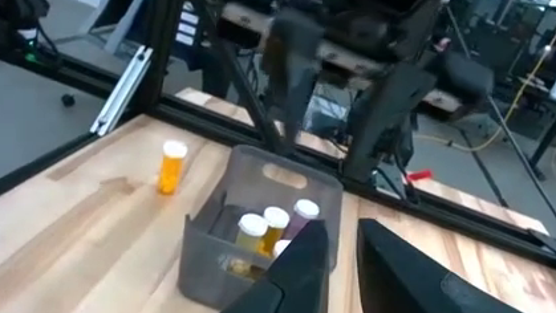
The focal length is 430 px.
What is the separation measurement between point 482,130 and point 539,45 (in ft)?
3.441

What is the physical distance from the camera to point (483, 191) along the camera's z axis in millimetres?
3227

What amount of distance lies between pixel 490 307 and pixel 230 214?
487 mm

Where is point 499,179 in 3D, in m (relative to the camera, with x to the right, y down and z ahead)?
(1.949, 0.203, 3.640)

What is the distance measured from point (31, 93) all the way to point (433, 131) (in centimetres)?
331.2

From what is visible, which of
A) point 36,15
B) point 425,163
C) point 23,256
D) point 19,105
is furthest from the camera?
point 425,163

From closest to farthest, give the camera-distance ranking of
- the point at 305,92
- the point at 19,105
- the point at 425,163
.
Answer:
the point at 305,92, the point at 19,105, the point at 425,163

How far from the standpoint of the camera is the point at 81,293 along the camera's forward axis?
0.370 m

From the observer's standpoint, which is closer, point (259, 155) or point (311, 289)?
point (311, 289)

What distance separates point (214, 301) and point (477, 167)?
3.778 m

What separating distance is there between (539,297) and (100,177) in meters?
0.607

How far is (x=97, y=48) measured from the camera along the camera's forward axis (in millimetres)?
2310

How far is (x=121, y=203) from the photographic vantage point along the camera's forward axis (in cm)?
49.3

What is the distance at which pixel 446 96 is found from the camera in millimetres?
276

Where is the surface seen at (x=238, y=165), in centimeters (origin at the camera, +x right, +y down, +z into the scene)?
(-4.7, 1.1, 53.1)

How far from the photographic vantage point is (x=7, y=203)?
0.439 m

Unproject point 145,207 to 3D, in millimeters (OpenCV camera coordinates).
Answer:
(-150, 58, 502)

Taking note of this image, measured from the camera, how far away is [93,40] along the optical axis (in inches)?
87.56

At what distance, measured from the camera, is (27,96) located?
2477mm

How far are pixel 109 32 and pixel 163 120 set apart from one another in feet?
5.573

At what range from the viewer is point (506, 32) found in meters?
4.026

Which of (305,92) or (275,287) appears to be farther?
(305,92)

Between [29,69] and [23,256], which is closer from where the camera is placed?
[23,256]
